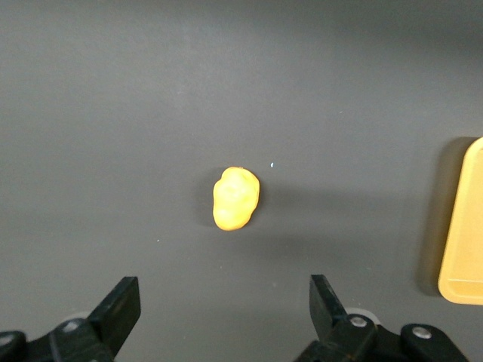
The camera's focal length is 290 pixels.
Q: would the lumpy yellow potato be more than 4.2 cm across
(a) No
(b) Yes
A: b
Q: Could you tell me how long the lumpy yellow potato is in the real world?
(a) 9 cm
(b) 4 cm
(c) 2 cm
(d) 6 cm
A: a
